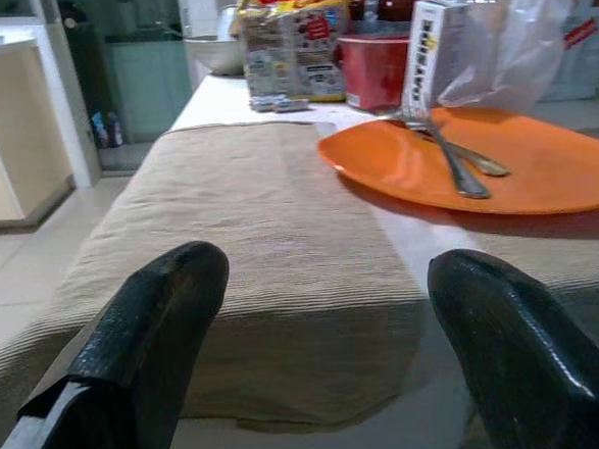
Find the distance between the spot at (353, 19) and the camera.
Roughly 22.5 inches.
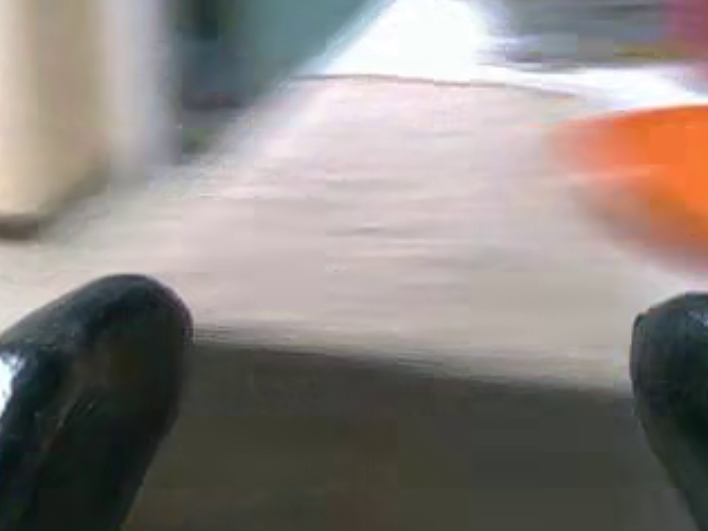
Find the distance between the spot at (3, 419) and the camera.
Roughly 2.7 inches.
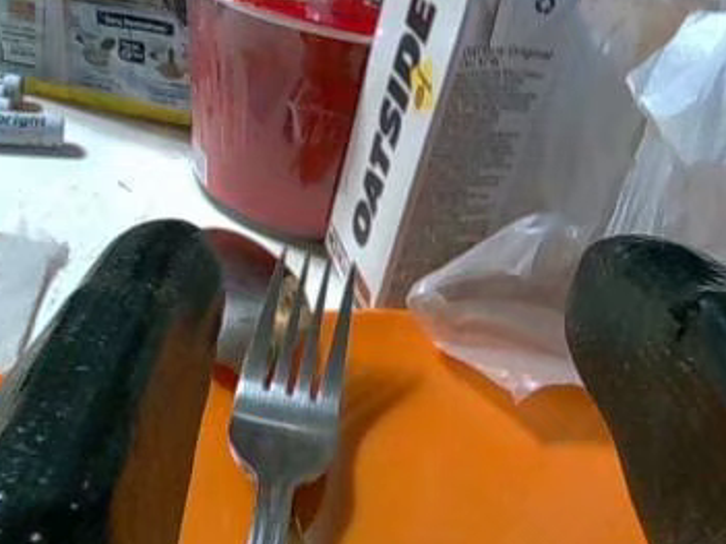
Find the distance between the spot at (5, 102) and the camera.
Roughly 12.7 inches.
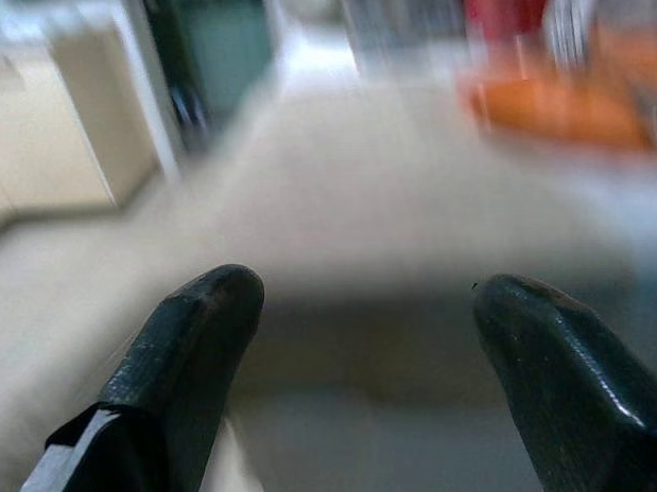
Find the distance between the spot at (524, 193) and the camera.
Roughly 8.1 inches.
